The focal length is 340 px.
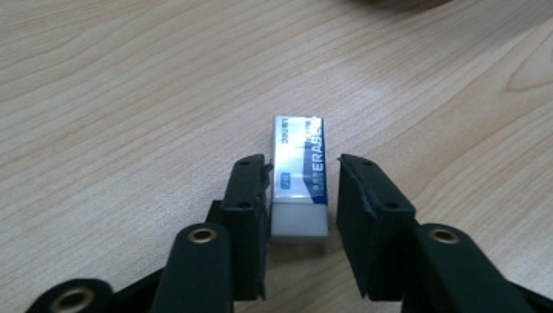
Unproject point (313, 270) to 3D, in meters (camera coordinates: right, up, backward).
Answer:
(0.011, -0.036, -0.104)

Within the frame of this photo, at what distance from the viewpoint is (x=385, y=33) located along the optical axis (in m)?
0.157

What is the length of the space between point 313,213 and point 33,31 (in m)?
0.154

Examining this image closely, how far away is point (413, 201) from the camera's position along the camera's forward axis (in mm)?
116

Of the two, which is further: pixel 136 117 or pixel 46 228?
pixel 136 117

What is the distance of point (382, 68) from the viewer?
146 millimetres

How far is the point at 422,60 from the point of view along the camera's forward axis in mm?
149

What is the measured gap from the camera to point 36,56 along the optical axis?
0.144 metres

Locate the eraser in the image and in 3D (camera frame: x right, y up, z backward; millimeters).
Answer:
[298,173], at (6, -5, -94)

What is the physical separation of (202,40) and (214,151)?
0.192 feet

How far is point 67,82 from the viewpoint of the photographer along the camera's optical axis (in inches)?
5.39

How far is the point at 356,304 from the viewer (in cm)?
9.9

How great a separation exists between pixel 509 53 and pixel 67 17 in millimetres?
205

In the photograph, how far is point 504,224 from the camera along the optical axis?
0.113 metres

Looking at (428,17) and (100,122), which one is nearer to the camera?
(100,122)

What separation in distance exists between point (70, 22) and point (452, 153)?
0.578 feet

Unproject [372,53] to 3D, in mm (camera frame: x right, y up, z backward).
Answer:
(42, 46, -151)

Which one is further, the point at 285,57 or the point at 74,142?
the point at 285,57
